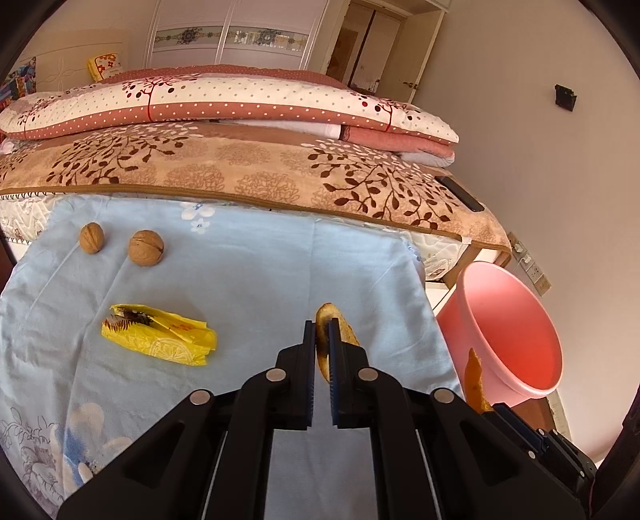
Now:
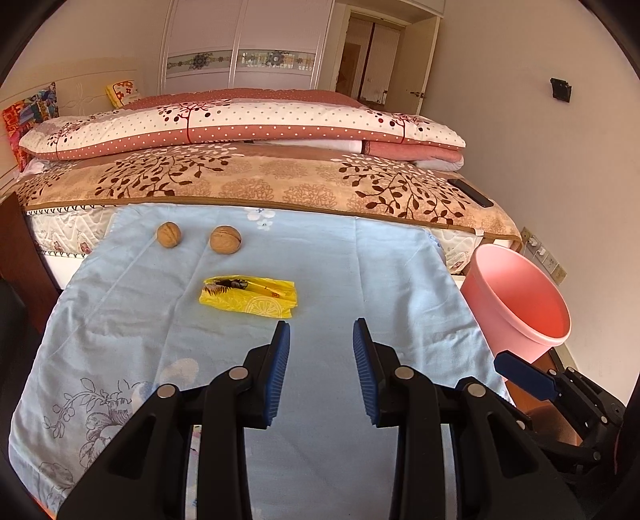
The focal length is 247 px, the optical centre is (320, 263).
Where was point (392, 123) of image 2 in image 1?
[378, 108]
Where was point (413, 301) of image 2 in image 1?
[378, 340]
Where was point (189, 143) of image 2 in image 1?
[150, 121]
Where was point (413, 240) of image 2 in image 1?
[386, 253]
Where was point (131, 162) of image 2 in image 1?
[88, 143]
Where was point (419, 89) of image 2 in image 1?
[413, 79]
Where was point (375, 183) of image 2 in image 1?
[348, 175]
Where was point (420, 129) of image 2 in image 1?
[409, 117]
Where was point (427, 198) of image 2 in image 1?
[409, 197]
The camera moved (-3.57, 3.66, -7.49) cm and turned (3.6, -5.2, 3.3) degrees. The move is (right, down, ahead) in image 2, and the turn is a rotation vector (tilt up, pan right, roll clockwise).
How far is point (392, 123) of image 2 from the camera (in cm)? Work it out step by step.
In image 1: (378, 108)
Lens distortion: too large to triangulate
Depth by eye ≈ 59.8 cm
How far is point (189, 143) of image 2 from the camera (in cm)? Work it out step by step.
In image 1: (150, 121)
Lens distortion: too large to triangulate
Depth by eye ≈ 57.0 cm
